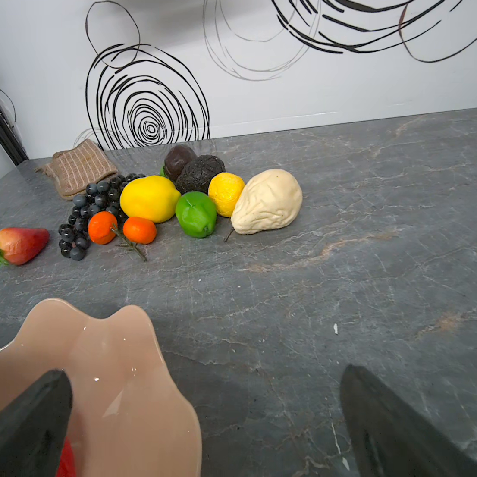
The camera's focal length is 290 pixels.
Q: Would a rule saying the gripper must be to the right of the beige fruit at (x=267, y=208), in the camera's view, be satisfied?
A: no
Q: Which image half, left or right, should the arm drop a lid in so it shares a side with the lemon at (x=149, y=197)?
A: left
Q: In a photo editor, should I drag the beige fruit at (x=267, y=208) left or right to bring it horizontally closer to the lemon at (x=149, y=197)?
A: left
